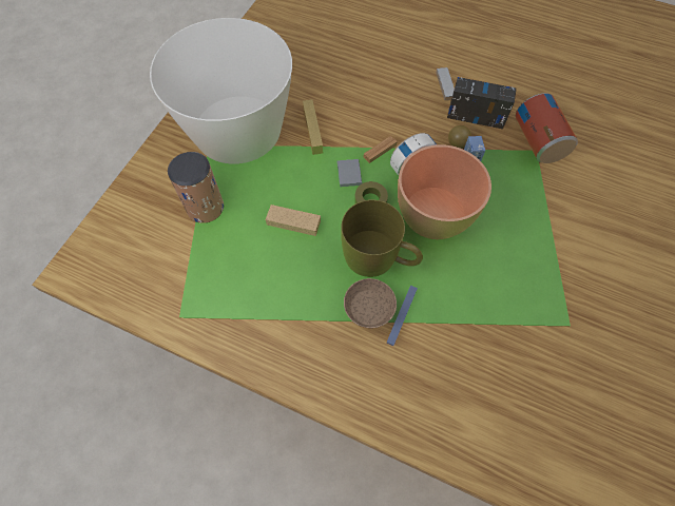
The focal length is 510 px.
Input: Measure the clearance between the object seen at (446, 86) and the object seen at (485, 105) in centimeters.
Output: 1.0
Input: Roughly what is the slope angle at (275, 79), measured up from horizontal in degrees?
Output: 77
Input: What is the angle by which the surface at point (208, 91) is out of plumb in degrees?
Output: 14
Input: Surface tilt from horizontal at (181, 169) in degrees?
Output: 0
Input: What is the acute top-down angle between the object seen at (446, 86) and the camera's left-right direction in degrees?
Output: 82
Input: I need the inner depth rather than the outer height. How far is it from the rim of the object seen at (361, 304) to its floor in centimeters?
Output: 2.0
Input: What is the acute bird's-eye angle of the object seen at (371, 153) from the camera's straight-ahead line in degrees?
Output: 51
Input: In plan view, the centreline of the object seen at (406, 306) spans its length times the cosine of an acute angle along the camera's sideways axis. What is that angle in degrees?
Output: 66
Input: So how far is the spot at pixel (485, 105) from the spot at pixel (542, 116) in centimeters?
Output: 10.3
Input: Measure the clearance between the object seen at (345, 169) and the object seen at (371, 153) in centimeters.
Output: 1.4
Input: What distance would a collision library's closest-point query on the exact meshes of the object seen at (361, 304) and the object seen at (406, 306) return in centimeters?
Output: 1.3
